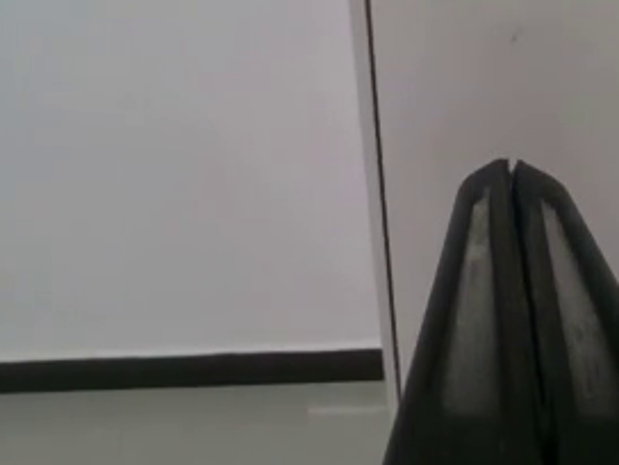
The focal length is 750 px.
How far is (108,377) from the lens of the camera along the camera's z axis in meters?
1.10

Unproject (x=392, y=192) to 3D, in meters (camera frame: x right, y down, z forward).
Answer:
(0.054, -0.026, 0.476)

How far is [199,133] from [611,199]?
461 mm

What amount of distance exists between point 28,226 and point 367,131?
1.943ft

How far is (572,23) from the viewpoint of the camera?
38.7 cm

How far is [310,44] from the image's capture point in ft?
2.35

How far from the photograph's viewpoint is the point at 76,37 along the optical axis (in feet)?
2.43

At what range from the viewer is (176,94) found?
2.534ft

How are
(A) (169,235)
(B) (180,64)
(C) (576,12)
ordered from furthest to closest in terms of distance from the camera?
(A) (169,235)
(B) (180,64)
(C) (576,12)

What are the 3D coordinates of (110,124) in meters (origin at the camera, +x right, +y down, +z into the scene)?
(-0.197, -0.111, 0.806)

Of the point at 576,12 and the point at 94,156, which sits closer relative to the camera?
the point at 576,12

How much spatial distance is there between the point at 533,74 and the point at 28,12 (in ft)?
1.65

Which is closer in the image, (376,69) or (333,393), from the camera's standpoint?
(376,69)

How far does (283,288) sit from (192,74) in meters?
0.32

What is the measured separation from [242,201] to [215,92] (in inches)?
5.71

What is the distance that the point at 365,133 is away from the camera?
17.41 inches

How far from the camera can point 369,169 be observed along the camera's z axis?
0.46 meters

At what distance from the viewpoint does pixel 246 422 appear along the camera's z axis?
1.05 metres

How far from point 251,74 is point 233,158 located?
4.28 inches

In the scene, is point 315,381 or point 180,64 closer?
point 180,64

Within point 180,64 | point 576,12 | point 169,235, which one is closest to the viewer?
point 576,12

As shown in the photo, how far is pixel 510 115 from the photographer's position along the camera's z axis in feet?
1.42

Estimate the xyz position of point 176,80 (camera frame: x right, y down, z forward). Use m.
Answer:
(-0.126, -0.149, 0.762)
